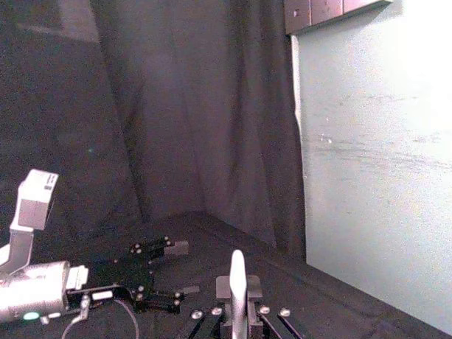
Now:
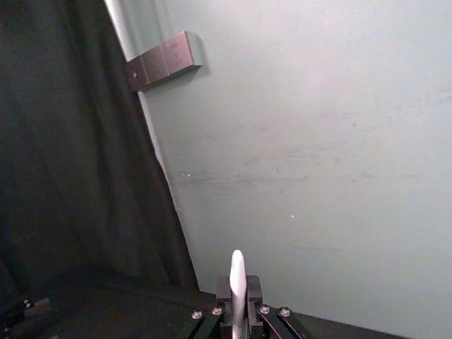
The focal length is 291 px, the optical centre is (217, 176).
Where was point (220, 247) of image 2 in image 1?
[345, 229]
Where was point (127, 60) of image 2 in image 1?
out of view
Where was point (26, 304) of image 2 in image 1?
[167, 241]
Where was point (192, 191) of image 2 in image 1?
[328, 160]
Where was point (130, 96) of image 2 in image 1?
[283, 39]
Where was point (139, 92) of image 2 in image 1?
[293, 36]
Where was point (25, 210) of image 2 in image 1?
[160, 144]
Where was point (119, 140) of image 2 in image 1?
[259, 88]
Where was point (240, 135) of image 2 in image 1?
[421, 102]
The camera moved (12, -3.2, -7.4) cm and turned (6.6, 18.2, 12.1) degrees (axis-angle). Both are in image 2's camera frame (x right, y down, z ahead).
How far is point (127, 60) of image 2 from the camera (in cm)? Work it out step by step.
Match in image 1: out of view, so can't triangulate
Depth ~ 89.9 cm
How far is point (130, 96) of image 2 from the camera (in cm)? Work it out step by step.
Match in image 1: (283, 39)
Lens distortion: small
Corrected for the turn = (283, 39) rotated by (-6.6, -18.2, -12.1) degrees = (164, 78)
Disparity in x = 164 - 130 = 34 px
Pixels from centre = 164 - 217 = -53 px
Depth = (focal length * move right - pixels from centre * move ahead) / disparity = (291 * 12 - (-53) * (-7.4)) / 34 = (3492 - 392.2) / 34 = 3099.8 / 34 = 91.2 cm
